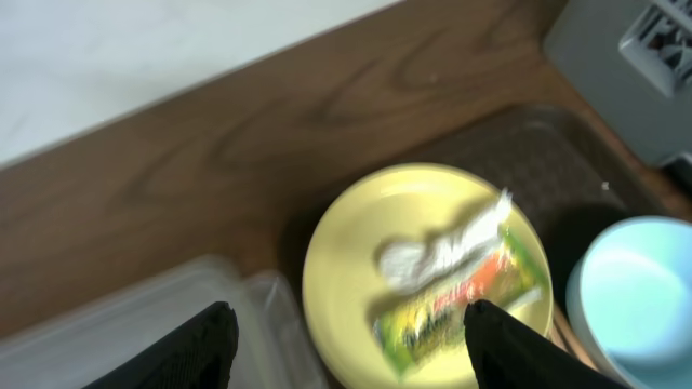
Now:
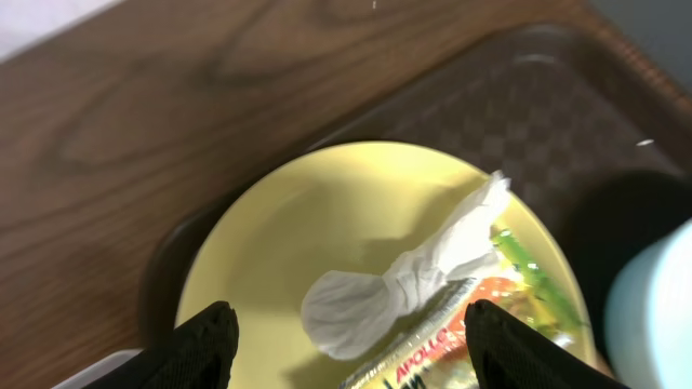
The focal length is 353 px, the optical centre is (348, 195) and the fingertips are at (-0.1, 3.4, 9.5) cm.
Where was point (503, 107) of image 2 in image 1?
[513, 154]
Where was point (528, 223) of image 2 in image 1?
[522, 225]
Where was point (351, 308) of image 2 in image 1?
[409, 263]
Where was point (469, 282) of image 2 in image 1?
[482, 255]
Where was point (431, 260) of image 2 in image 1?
[461, 240]
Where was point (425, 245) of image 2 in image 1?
[457, 231]
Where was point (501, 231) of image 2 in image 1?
[504, 229]
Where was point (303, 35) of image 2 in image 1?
[385, 94]
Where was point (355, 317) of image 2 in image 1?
[412, 268]
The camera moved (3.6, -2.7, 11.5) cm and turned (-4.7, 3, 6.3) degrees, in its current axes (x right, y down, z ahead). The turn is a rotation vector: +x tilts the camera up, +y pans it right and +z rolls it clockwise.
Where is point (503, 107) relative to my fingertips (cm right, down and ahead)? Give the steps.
Same point in image 1: (513, 154)
Lens distortion: small, but the shift is too small to rely on once the turn is undone
Estimated depth: about 21.0 cm
Right of the camera = (x - centre x) * depth / focal length = (503 - 348) * 21.0 / 353 = 9.2 cm
Down from the camera = (y - centre y) * depth / focal length = (107 - 195) * 21.0 / 353 = -5.2 cm
From the fingertips = (right, down, depth) - fingertips = (9.2, -5.2, 21.0) - (-0.1, 3.4, 9.5) = (9.3, -8.6, 11.5) cm
Is that point where the fingertips would close? no
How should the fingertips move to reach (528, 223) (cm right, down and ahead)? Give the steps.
Same point in image 1: (522, 225)
Lens distortion: small
With the camera's turn undone = (522, 225) rotated by (4.7, -3, -6.3) degrees = (500, 178)
Shift in y = 178 - 223 = -45 px
Pixels from centre = 178 - 195 = -17 px
Depth = (focal length * move down - pixels from centre * move ahead) / shift = (353 * (-2.7) - (-17) * 11.5) / (-45) = (-953.1 - (-195.5)) / (-45) = -757.6 / (-45) = 16.8 cm
Right of the camera = (x - centre x) * depth / focal length = (528 - 348) * 16.8 / 353 = 8.6 cm
Down from the camera = (y - centre y) * depth / focal length = (223 - 195) * 16.8 / 353 = 1.3 cm
From the fingertips = (right, down, depth) - fingertips = (8.6, 1.3, 16.8) - (-0.1, 3.4, 9.5) = (8.7, -2.1, 7.3) cm
Is that point where the fingertips would close? no
